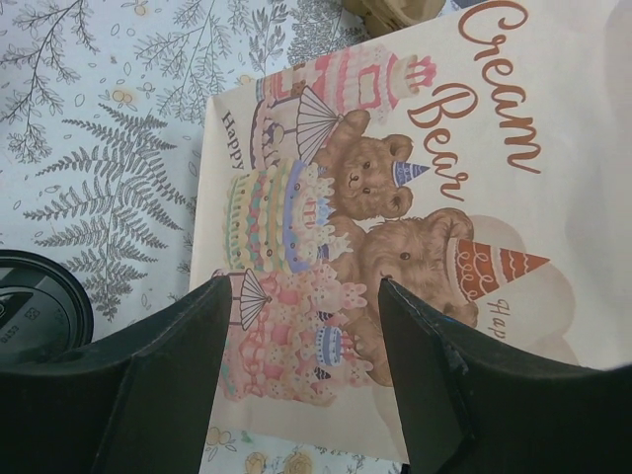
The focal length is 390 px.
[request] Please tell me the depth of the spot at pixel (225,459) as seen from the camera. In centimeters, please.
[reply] 29.5 centimeters
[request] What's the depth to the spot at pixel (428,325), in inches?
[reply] 3.8 inches
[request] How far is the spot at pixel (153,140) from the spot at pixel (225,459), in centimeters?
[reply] 25.3 centimeters
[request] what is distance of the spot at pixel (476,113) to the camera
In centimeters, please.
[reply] 16.3 centimeters
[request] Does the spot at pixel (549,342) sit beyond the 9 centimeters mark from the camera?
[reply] yes
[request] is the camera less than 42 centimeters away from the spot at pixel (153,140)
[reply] yes
